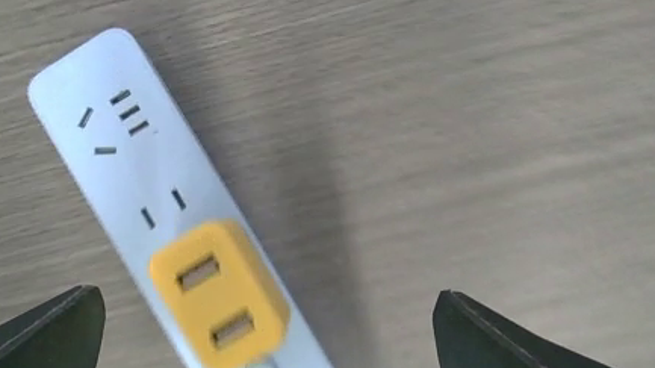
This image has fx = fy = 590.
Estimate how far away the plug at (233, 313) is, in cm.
15.8
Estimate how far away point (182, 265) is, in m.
0.161
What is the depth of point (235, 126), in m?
0.233
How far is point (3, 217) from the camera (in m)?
0.238
